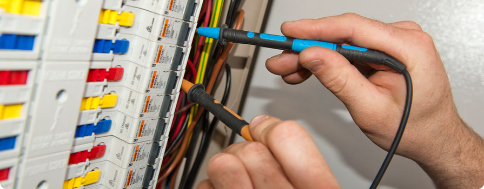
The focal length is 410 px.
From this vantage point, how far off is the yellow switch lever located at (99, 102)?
It's about 28.3 cm away.
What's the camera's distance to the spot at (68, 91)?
Maybe 25.6 cm.
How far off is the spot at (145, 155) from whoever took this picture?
32.0 cm or so.
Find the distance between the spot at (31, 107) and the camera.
Depth: 24.6 cm.
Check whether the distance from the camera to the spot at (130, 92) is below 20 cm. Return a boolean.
false
